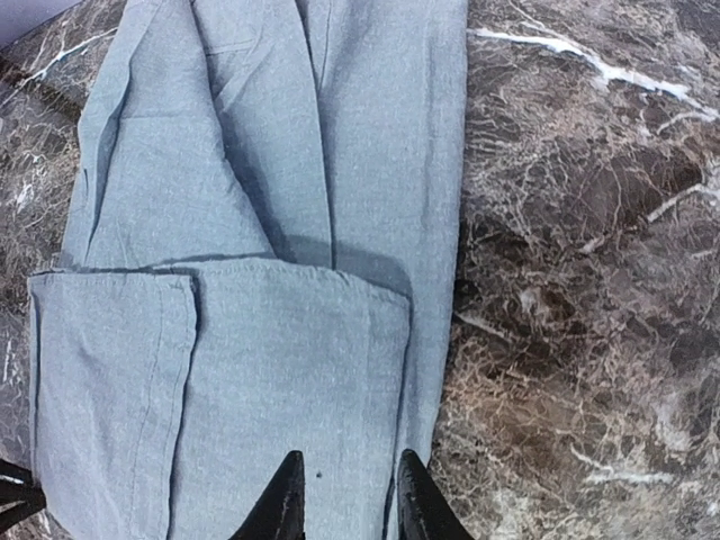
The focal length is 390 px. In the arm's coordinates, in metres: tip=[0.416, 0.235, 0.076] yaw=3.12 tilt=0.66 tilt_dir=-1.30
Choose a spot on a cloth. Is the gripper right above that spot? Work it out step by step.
Cloth: pixel (243, 306)
Spot straight below the gripper: (382, 423)
Gap right in the picture ≈ -0.062 m
Gap up in the picture ≈ 0.050 m
Picture right, in the arm's axes = (cos(yaw), sin(yaw)) = (cos(3.12), sin(3.12)) = (-1.000, 0.022)
Picture up, in the arm's axes = (-sin(yaw), cos(yaw)) = (-0.022, -1.000)
Move = gap right × picture right + gap up × picture up = -0.062 × (-1.000, 0.022) + 0.050 × (-0.022, -1.000) = (0.061, -0.051) m
Goal = tip + move = (0.416, 0.235) + (0.061, -0.051) = (0.477, 0.184) m
Length of the move = √(0.061² + (-0.051)²) = 0.080 m
Lined up (within 0.02 m)? 0.080 ≥ 0.02, so no
